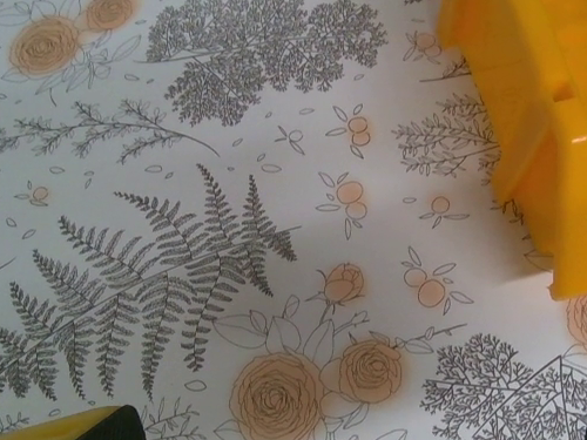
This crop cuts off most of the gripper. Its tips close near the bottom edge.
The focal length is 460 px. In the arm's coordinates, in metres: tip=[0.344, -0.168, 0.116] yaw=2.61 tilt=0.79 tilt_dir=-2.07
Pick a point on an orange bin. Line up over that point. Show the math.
Orange bin: at (586, 153)
Going straight down, the gripper lands at: (373, 423)
Gap right in the image: about 0.068 m
Gap up in the image: about 0.075 m
Image right, in the arm's axes = (cos(yaw), sin(yaw)) = (cos(2.61), sin(2.61)) = (-0.862, 0.507)
Image up, in the arm's axes = (-sin(yaw), cos(yaw)) = (-0.507, -0.862)
Move = gap right * image right + gap up * image up = 0.068 * (-0.862, 0.507) + 0.075 * (-0.507, -0.862) = (-0.097, -0.030) m
Target = tip + move = (0.344, -0.168) + (-0.097, -0.030) = (0.247, -0.198) m
Length of the move = sqrt((-0.097)^2 + (-0.030)^2) = 0.102 m
Lined up to begin with (within 0.02 m)? 0.102 >= 0.02, so no
